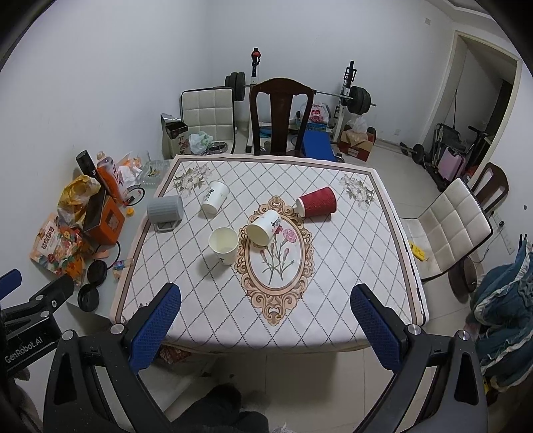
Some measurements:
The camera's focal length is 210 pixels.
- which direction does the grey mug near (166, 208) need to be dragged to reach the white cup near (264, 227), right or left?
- right
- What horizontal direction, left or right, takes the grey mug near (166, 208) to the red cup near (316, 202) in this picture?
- right
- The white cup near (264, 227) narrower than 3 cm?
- no
